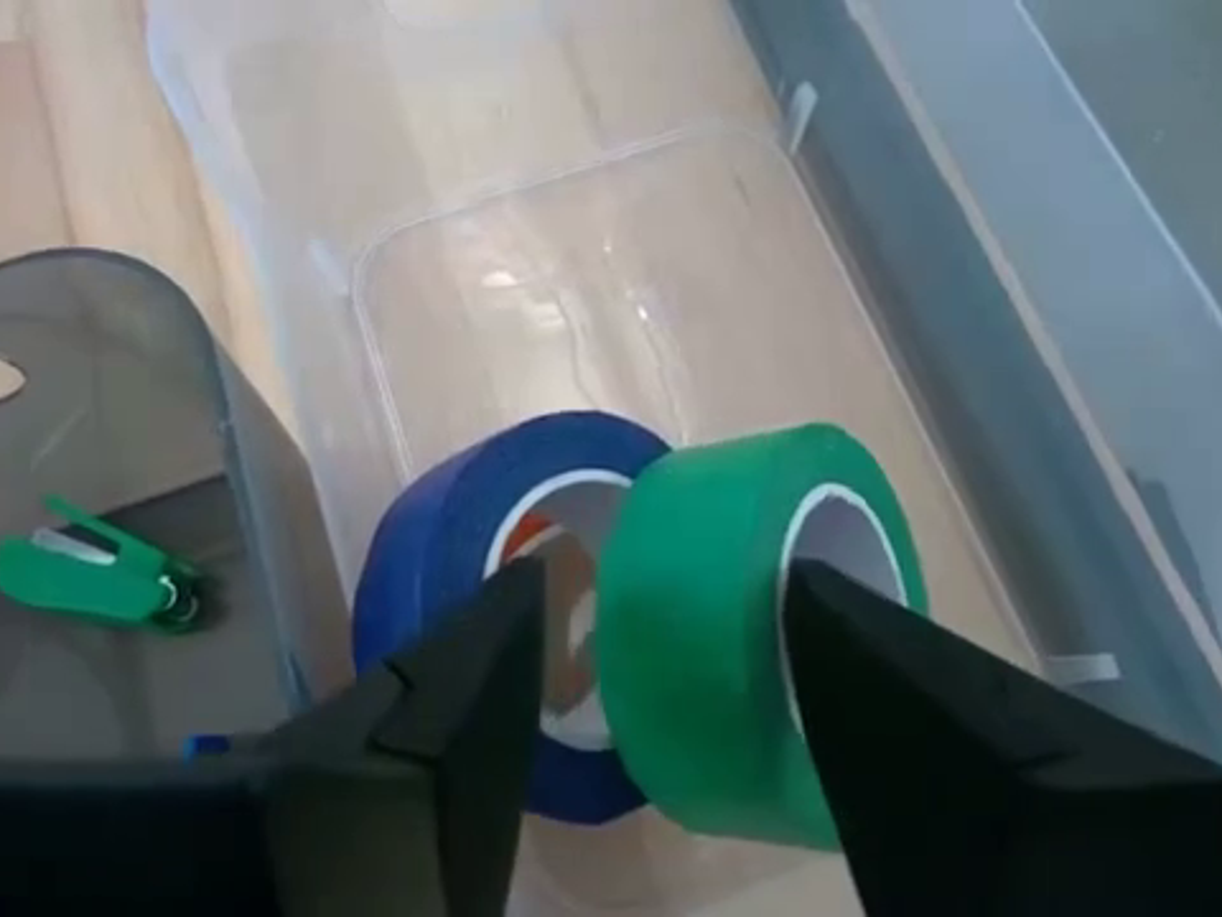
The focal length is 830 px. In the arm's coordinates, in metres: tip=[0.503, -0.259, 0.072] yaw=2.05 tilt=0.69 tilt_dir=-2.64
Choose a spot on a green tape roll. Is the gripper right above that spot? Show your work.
Green tape roll: at (734, 638)
Going straight down, the gripper lands at: (676, 600)
Gap right in the picture ≈ 0.006 m
Gap up in the picture ≈ -0.005 m
Picture right, in the arm's axes = (cos(yaw), sin(yaw)) = (cos(2.05), sin(2.05)) = (-0.461, 0.887)
Picture up, in the arm's axes = (-sin(yaw), cos(yaw)) = (-0.887, -0.461)
Move = gap right × picture right + gap up × picture up = 0.006 × (-0.461, 0.887) + (-0.005) × (-0.887, -0.461) = (0.002, 0.008) m
Target = tip + move = (0.503, -0.259) + (0.002, 0.008) = (0.505, -0.251) m
Length of the move = √(0.002² + 0.008²) = 0.008 m
Lined up (within 0.02 m)? 0.008 < 0.02, so yes
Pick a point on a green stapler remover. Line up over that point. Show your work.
Green stapler remover: at (100, 566)
Going straight down, the gripper lands at: (676, 600)
Gap right in the picture ≈ -0.116 m
Gap up in the picture ≈ 0.016 m
Picture right, in the arm's axes = (cos(yaw), sin(yaw)) = (cos(2.05), sin(2.05)) = (-0.461, 0.887)
Picture up, in the arm's axes = (-sin(yaw), cos(yaw)) = (-0.887, -0.461)
Move = gap right × picture right + gap up × picture up = -0.116 × (-0.461, 0.887) + 0.016 × (-0.887, -0.461) = (0.039, -0.110) m
Target = tip + move = (0.503, -0.259) + (0.039, -0.110) = (0.542, -0.369) m
Length of the move = √(0.039² + (-0.110)²) = 0.117 m
Lined up before moving (within 0.02 m)? 0.117 ≥ 0.02, so no
